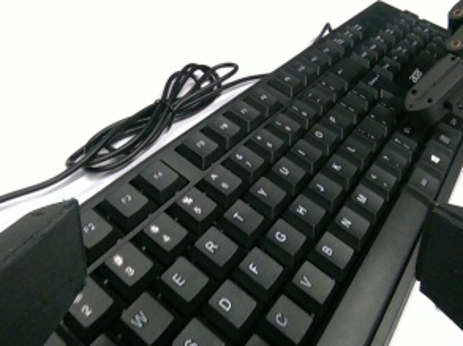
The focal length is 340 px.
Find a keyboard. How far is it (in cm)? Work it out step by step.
Pixel: (250, 236)
Edge pixels: (143, 162), (406, 274)
Span in pixels = √((406 - 143)² + (274 - 162)²) = 286 px
True span ≈ 12.9 cm
Depth = focal length × true span / span in pixels = 340 × 12.9 / 286 = 15.3 cm
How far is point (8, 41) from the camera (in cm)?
24.2
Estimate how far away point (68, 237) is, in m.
0.080
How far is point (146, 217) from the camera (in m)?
0.144
